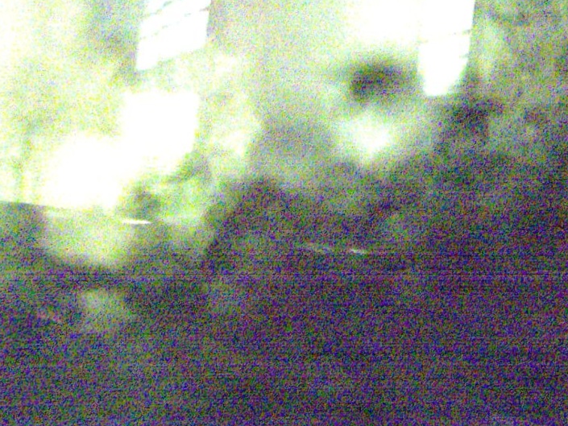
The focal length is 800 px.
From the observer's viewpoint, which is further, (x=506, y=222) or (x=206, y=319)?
(x=206, y=319)

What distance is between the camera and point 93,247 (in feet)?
35.2

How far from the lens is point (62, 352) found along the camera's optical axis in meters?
8.57

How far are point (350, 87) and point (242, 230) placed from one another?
37.4ft

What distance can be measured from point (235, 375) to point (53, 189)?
16.6 m

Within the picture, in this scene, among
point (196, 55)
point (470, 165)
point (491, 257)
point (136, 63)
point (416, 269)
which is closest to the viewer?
point (491, 257)

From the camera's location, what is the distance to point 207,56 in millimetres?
17521

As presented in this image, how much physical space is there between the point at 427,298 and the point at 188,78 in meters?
12.3

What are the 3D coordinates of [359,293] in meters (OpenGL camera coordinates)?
(0.71, -0.72, -7.31)

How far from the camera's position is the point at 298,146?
1848 cm

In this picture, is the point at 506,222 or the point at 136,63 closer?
the point at 506,222

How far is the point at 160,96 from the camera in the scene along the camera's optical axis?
20.1 meters

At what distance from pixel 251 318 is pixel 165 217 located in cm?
789

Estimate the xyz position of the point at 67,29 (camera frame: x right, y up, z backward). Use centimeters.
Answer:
(-588, 486, -2335)

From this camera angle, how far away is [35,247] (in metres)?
9.99

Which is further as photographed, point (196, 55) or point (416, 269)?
point (196, 55)

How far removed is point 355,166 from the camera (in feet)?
62.7

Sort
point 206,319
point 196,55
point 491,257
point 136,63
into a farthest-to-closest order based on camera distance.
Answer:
point 136,63 > point 196,55 > point 206,319 > point 491,257

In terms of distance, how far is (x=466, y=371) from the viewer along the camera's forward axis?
6126 millimetres

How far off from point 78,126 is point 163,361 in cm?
1617

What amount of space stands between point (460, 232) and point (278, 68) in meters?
12.1

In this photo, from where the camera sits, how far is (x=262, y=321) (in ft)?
26.2

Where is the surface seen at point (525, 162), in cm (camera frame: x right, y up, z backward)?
(243, 50, -778)
